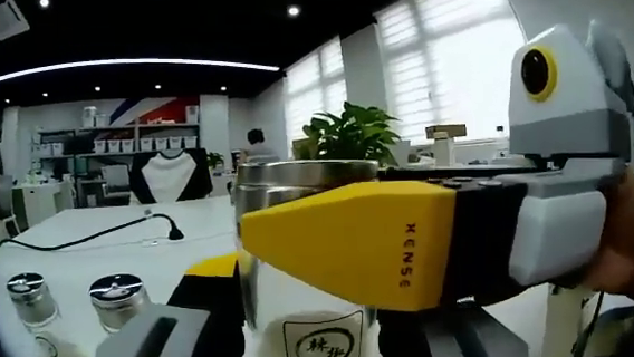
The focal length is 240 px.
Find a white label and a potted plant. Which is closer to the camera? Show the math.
White label: at (317, 351), depth ≈ 6.3 cm
Potted plant: at (358, 133), depth ≈ 81.5 cm
Comparison: 6.3 < 81.5
Closer: white label
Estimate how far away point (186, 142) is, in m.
4.416
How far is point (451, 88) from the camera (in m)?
1.944
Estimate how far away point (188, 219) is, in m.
0.619
